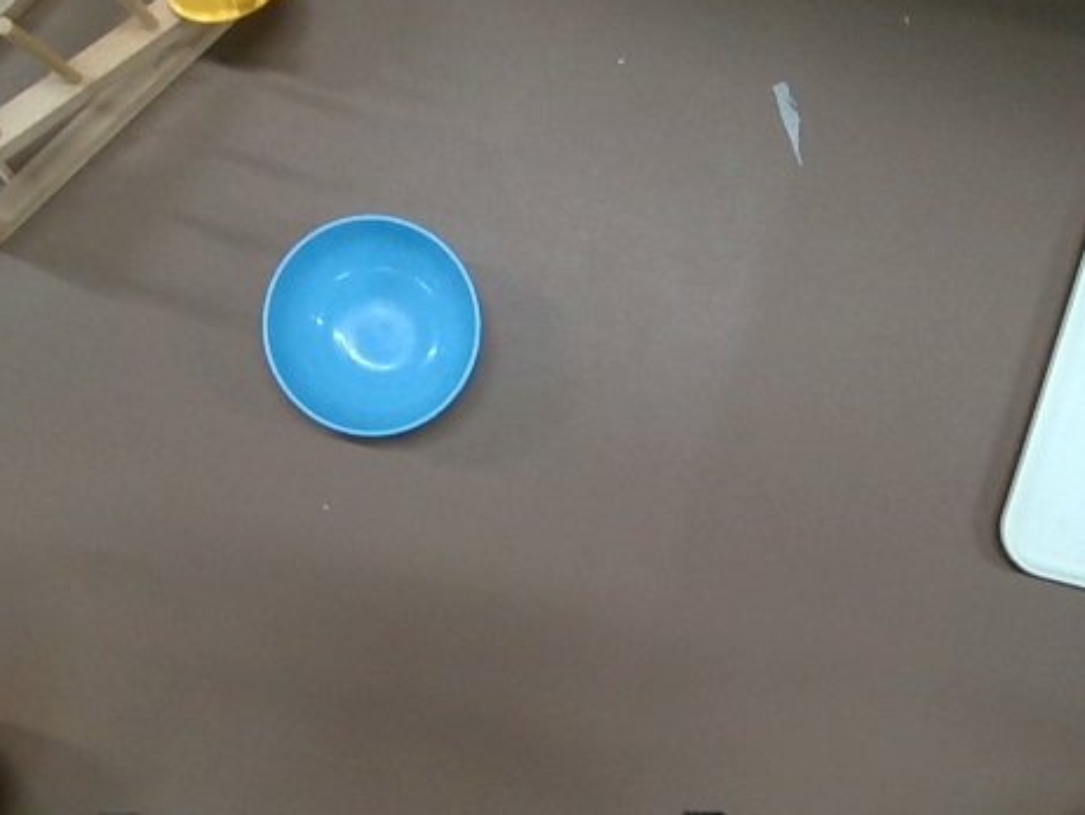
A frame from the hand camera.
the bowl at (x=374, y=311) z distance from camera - 59.1 cm
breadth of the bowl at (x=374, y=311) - 13.4 cm
